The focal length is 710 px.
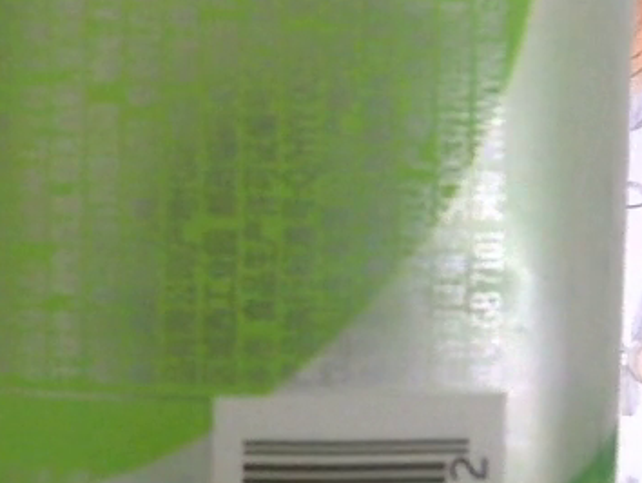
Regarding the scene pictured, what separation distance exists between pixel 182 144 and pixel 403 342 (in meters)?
0.020

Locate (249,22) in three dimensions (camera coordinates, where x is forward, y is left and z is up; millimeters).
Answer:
(47, 5, 14)

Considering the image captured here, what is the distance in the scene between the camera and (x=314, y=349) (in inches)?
1.87

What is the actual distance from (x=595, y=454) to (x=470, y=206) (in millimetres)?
22

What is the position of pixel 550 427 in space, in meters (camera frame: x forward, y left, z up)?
(0.053, -0.017, -0.014)

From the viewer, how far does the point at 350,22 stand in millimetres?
48

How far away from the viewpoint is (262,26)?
4.7 centimetres

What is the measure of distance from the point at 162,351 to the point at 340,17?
25 mm

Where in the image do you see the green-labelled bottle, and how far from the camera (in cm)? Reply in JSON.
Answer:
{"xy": [256, 222], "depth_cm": 4.7}

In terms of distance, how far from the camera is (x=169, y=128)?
0.150 ft

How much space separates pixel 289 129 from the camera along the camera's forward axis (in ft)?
0.154

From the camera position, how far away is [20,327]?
0.147 feet

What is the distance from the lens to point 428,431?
0.049 m

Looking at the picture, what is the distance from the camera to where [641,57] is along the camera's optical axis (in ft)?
0.494
